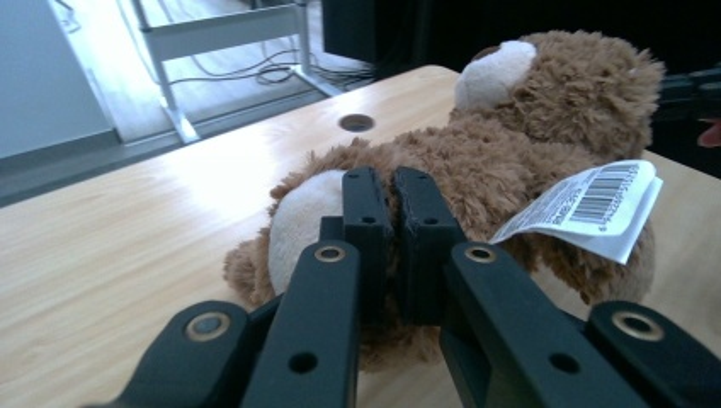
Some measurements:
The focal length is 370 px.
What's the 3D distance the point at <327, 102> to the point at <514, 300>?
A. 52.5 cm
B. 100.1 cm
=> A
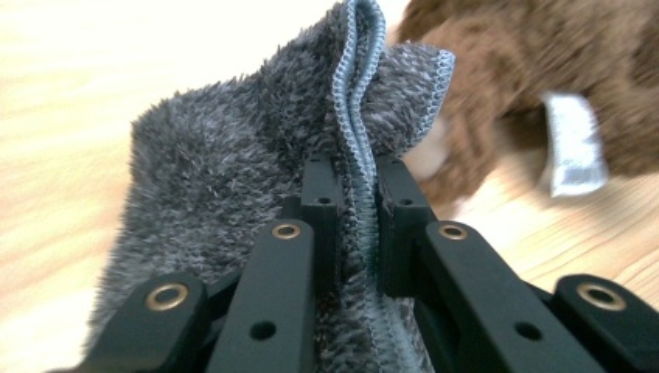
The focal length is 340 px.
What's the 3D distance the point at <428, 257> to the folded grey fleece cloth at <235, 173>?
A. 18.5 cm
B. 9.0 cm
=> B
